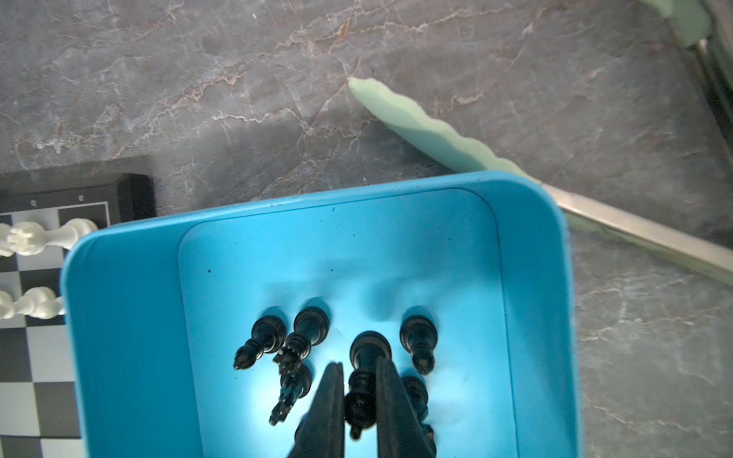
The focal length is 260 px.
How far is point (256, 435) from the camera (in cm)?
15.2
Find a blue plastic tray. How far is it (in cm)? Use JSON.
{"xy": [454, 245], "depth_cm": 13.4}
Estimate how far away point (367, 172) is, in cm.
14.1
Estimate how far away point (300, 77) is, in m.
0.143
